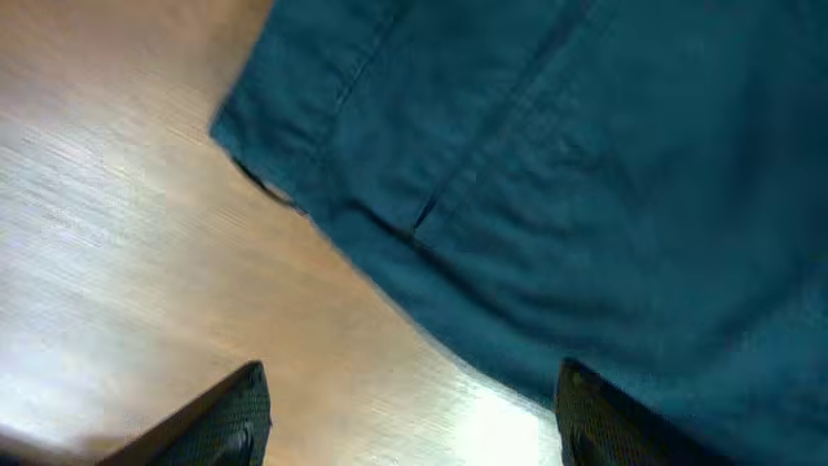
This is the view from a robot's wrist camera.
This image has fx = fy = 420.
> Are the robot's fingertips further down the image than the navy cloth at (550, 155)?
Yes.
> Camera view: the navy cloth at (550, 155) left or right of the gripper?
Going by the photo, right.
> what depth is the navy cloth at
0.187 meters or so.
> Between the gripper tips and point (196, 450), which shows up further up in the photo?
In the photo, the gripper tips appear further up.
